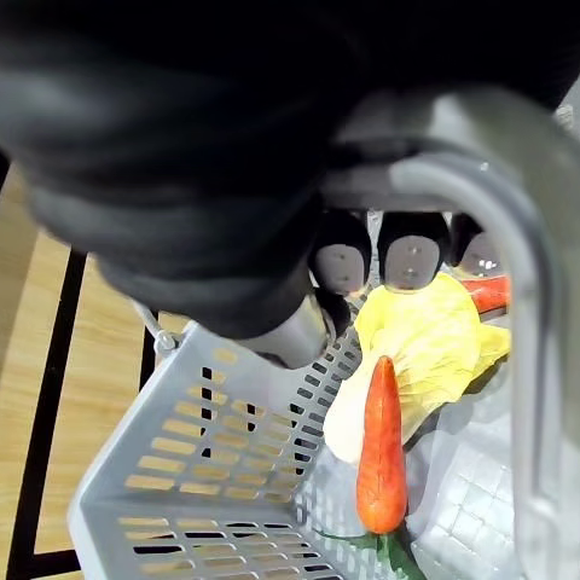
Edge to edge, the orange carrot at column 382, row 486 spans 3.1 centimeters.
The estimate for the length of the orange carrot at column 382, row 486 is 13.8 centimeters.
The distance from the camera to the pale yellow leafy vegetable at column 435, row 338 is 29.8 centimeters.
